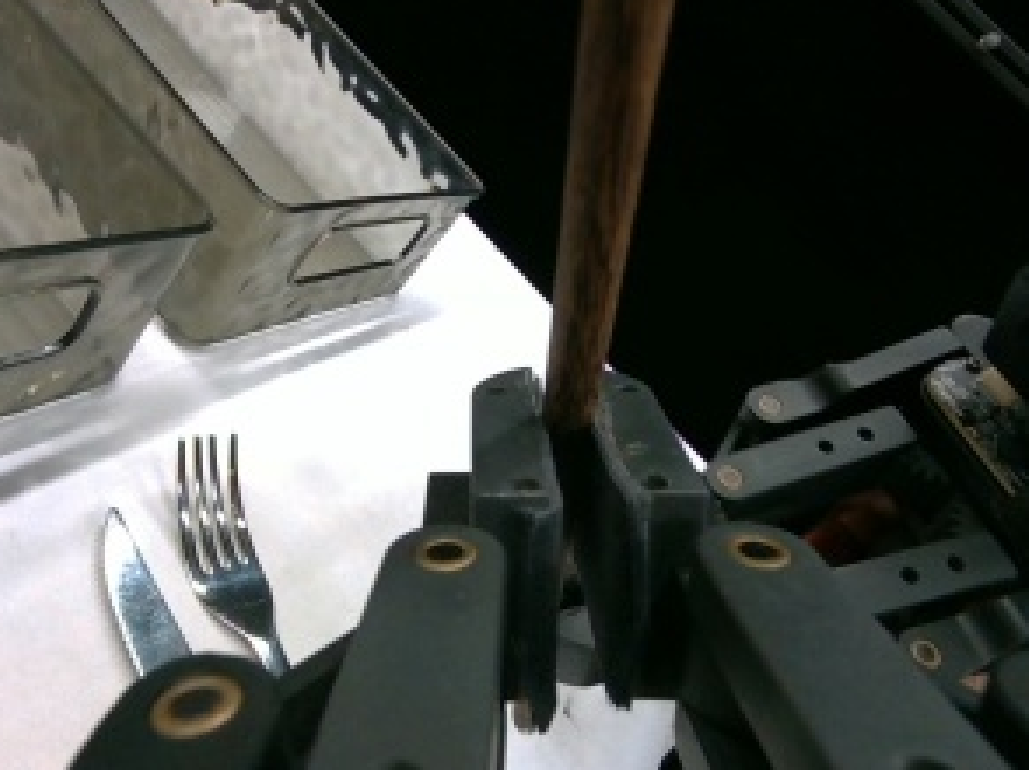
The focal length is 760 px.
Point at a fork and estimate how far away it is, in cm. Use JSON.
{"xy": [229, 579], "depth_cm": 23.7}
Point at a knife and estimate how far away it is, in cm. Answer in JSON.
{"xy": [155, 642], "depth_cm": 20.9}
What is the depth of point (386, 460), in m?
0.323
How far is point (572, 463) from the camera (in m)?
0.096
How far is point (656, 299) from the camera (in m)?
1.094
